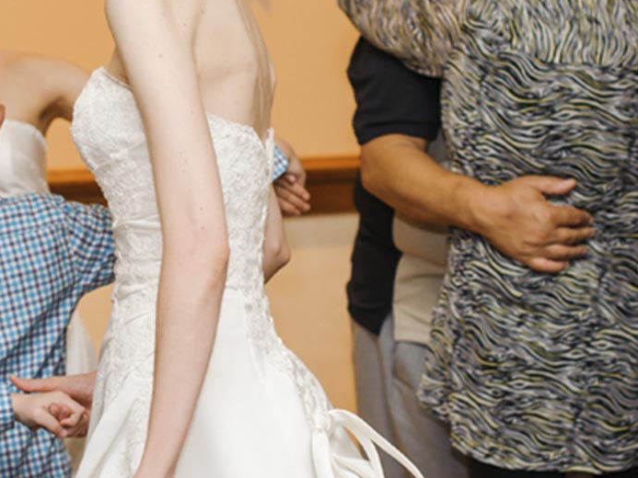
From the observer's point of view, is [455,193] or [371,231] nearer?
[455,193]

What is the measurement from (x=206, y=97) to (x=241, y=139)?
0.22 ft

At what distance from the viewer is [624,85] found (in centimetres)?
236

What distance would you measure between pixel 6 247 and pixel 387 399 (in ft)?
3.57

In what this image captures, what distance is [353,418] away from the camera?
1867mm

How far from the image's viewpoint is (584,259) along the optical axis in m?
2.42

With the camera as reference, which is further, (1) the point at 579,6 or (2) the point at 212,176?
(1) the point at 579,6

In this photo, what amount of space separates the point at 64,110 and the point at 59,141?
1.12 m

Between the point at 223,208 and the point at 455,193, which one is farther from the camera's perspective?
the point at 455,193

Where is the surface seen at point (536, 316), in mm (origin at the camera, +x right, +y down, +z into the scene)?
(361, 129, 2405)

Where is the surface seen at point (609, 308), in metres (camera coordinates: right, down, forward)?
(0.48, 0.12, 2.42)

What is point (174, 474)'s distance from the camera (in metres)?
1.68

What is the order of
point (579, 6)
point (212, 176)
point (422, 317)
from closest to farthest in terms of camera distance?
point (212, 176), point (579, 6), point (422, 317)

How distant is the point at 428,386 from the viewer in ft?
8.43

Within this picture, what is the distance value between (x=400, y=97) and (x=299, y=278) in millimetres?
1466

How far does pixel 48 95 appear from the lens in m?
2.81

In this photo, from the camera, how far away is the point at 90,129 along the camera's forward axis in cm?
182

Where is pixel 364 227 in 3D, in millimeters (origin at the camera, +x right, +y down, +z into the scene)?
(94, -24, 3009)

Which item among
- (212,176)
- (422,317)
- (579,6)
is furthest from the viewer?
(422,317)

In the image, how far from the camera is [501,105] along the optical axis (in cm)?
240

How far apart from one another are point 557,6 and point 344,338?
1.98m

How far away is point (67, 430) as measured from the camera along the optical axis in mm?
1893

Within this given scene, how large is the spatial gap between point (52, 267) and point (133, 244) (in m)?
0.38
